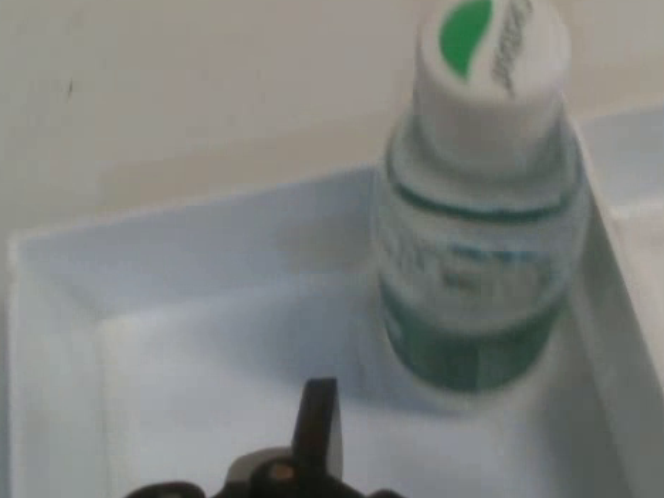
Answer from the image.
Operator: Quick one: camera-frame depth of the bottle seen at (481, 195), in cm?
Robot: Roughly 23.0 cm from the viewpoint.
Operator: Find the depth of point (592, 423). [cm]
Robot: Somewhere near 32.9 cm.
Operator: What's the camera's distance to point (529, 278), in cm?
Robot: Estimated at 25.0 cm.
